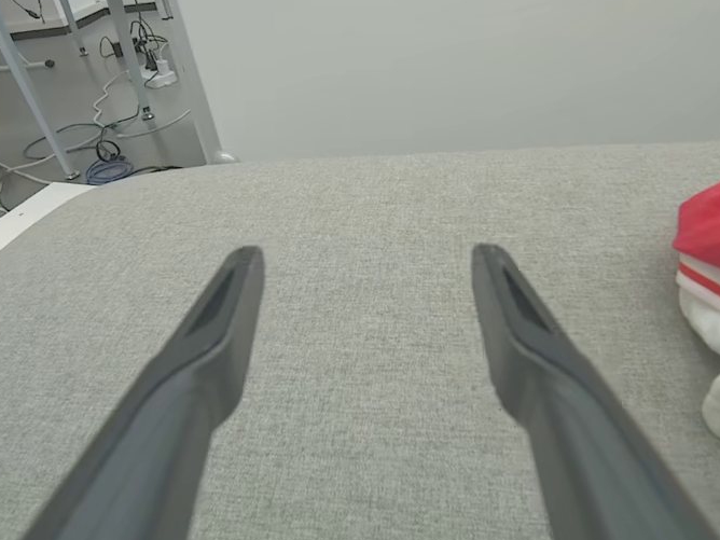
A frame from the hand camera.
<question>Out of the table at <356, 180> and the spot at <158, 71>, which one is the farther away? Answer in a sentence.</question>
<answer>Of the table at <356, 180> and the spot at <158, 71>, the more distant from the viewpoint is the spot at <158, 71>.</answer>
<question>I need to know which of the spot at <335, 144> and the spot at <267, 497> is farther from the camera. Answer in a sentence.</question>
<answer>Comparing the spot at <267, 497> and the spot at <335, 144>, the more distant object is the spot at <335, 144>.</answer>
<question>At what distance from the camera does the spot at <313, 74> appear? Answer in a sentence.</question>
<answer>The picture puts the spot at <313, 74> at a depth of 61.0 centimetres.</answer>
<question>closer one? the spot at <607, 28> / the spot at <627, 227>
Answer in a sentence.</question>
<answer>Of the two, the spot at <607, 28> and the spot at <627, 227>, the one nearest the camera is the spot at <627, 227>.</answer>
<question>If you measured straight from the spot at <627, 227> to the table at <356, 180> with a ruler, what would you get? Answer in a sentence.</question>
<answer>Measured point to point, the spot at <627, 227> and the table at <356, 180> are 17.4 centimetres apart.</answer>
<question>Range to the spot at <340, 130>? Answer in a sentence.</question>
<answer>The distance between the lens and the spot at <340, 130> is 65.4 centimetres.</answer>
